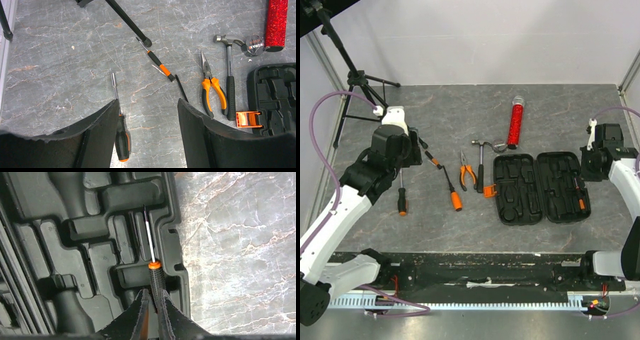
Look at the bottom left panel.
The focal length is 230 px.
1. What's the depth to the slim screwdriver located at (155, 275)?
About 0.201 meters.
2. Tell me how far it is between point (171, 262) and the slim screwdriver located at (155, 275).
About 0.019 meters.
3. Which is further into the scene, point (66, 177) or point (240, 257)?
Point (240, 257).
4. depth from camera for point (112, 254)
About 0.202 meters.
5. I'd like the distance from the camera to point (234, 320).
About 0.248 meters.
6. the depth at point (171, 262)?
About 0.193 meters.
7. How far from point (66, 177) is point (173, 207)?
About 0.091 meters.
